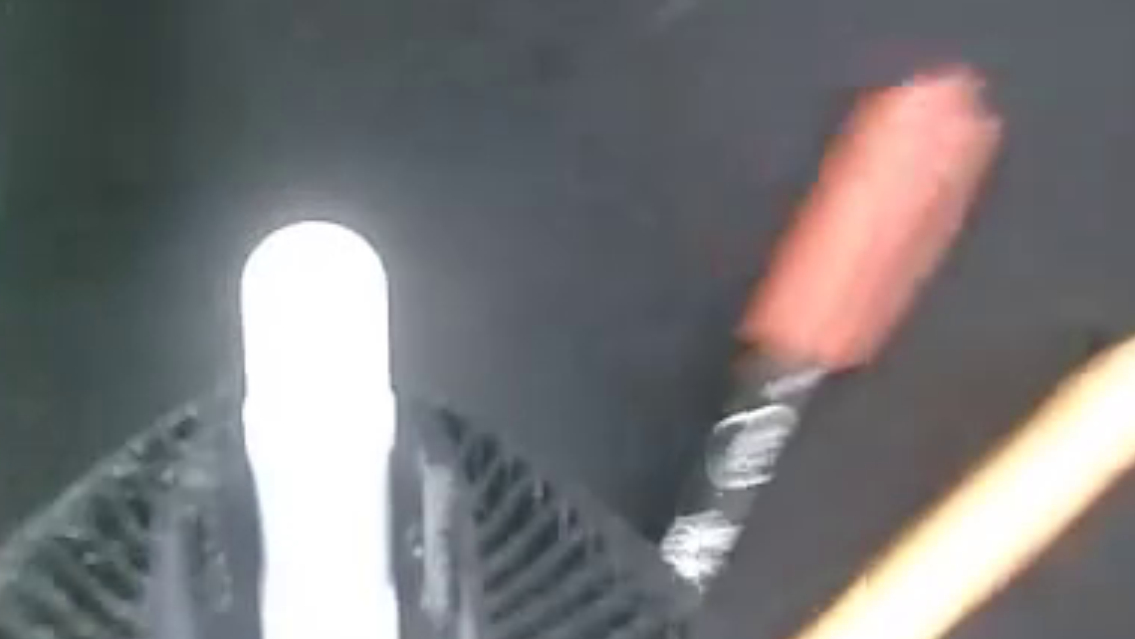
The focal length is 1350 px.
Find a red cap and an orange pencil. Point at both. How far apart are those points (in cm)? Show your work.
Red cap: pixel (840, 282), depth ≈ 19.4 cm
Orange pencil: pixel (1020, 512), depth ≈ 20.5 cm
Offset in the image plane ≈ 4.6 cm
Depth offset = 20.5 - 19.4 = 1.1 cm
Straight-line distance = √(offset in the image plane² + depth offset²) = √(4.6² + 1.1²) = 4.7 cm
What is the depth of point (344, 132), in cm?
19.3
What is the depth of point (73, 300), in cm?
19.0
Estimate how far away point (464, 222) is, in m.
0.196
